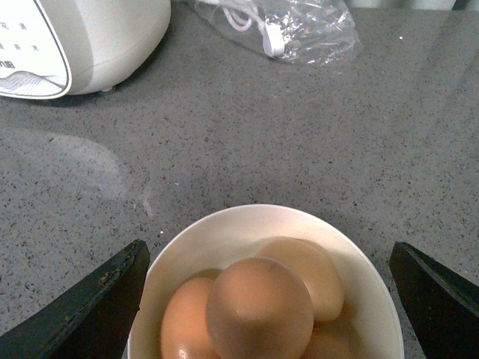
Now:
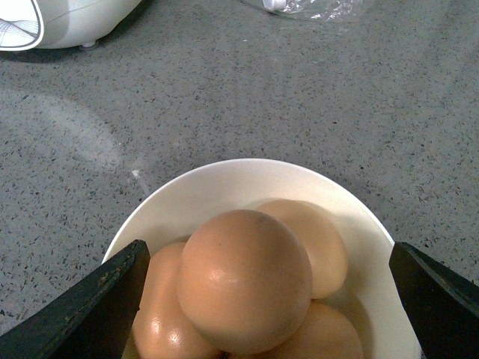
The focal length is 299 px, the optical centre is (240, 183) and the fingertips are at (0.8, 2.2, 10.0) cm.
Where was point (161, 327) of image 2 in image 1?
[187, 353]
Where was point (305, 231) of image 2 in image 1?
[307, 269]
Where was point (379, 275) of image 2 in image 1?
[371, 306]
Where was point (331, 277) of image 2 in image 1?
[330, 308]
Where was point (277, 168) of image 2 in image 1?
[281, 213]
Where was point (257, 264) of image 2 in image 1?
[271, 306]
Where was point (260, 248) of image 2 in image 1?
[271, 290]
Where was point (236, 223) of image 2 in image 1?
[253, 271]
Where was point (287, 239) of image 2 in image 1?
[292, 282]
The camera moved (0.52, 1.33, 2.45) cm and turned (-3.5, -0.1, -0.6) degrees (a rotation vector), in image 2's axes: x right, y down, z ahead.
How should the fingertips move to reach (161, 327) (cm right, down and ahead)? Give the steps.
Same point in image 1: (187, 353)
Lens distortion: small
With the camera's turn undone = (187, 353) rotated by (3.5, 0.1, 0.6) degrees = (188, 329)
Parallax in x = 188 − 161 = 27 px
Pixels from centre = 188 − 240 = -52 px
Depth = (focal length × move right − pixels from centre × move ahead) / parallax = (299 × 0.52 − (-52) × 2.45) / 27 = (155.48 − (-127.4)) / 27 = 282.88 / 27 = 10.5 cm
Right of the camera = (x − centre x) × depth / focal length = (161 − 240) × 10.5 / 299 = -2.8 cm
Down from the camera = (y − centre y) × depth / focal length = (327 − 183) × 10.5 / 299 = 5.1 cm
Offset = (right, down, depth) − fingertips = (-2.8, 5.1, 10.5) − (0.8, 2.2, 10.0) = (-3.6, 2.9, 0.5) cm
Between the fingers? no
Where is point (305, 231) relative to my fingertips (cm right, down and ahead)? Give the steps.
Same point in image 1: (307, 269)
Lens distortion: small
With the camera's turn undone = (307, 269) rotated by (3.5, 0.1, 0.6) degrees = (306, 250)
Parallax in y = 250 − 231 = 19 px
Pixels from centre = 250 − 183 = 67 px
Depth = (focal length × move down − pixels from centre × move ahead) / parallax = (299 × 1.33 − 67 × 2.45) / 19 = (397.67 − 164.15) / 19 = 233.52 / 19 = 12.3 cm
Right of the camera = (x − centre x) × depth / focal length = (305 − 240) × 12.3 / 299 = 2.7 cm
Down from the camera = (y − centre y) × depth / focal length = (231 − 183) × 12.3 / 299 = 2.0 cm
Offset = (right, down, depth) − fingertips = (2.7, 2.0, 12.3) − (0.8, 2.2, 10.0) = (1.9, -0.2, 2.3) cm
Between the fingers? no
